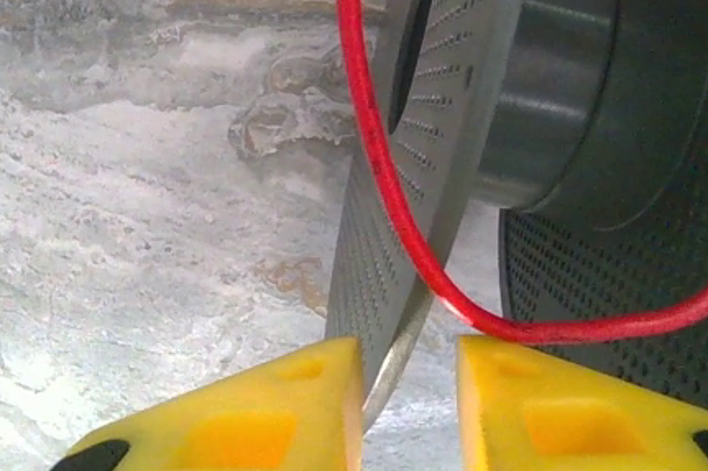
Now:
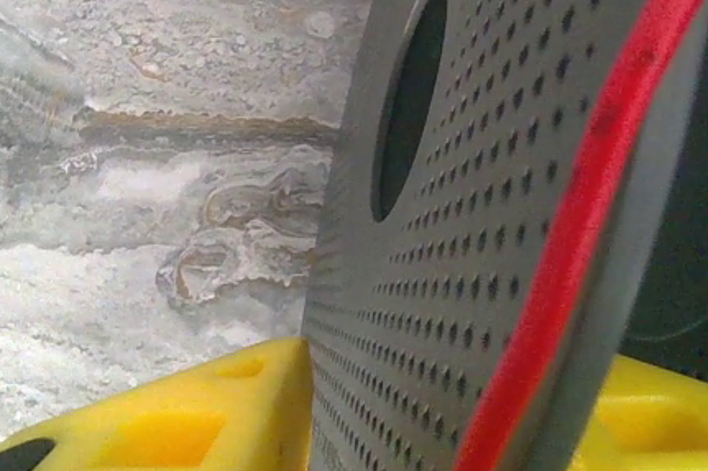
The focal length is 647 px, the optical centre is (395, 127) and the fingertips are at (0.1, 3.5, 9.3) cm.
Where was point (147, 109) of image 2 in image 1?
out of view
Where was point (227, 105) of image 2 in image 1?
out of view
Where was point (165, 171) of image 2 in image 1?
[235, 43]
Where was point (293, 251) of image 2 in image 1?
[342, 116]
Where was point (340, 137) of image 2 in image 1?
[384, 18]
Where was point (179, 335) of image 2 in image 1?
[247, 181]
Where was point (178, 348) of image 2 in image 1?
[246, 192]
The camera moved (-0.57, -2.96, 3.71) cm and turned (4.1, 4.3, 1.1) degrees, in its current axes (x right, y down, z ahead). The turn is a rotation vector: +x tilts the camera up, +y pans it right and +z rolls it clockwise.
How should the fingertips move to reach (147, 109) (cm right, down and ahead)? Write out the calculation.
Match in image 1: out of view, so can't triangulate
Depth ≈ 22.5 cm
Right of the camera = (x - centre x) · depth / focal length = (147 - 395) · 22.5 / 647 = -8.6 cm
Down from the camera = (y - centre y) · depth / focal length = (109 - 127) · 22.5 / 647 = -0.6 cm
Offset = (right, down, depth) - fingertips = (-8.6, -0.6, 22.5) - (0.1, 3.5, 9.3) = (-8.7, -4.1, 13.2) cm
Would closing now pinch that exact spot? no
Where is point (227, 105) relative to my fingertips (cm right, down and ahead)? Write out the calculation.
Match in image 1: out of view, so can't triangulate
Depth ≈ 23.0 cm
Right of the camera = (x - centre x) · depth / focal length = (227 - 395) · 23.0 / 647 = -6.0 cm
Down from the camera = (y - centre y) · depth / focal length = (105 - 127) · 23.0 / 647 = -0.8 cm
Offset = (right, down, depth) - fingertips = (-6.0, -0.8, 23.0) - (0.1, 3.5, 9.3) = (-6.1, -4.3, 13.7) cm
Would closing now pinch that exact spot? no
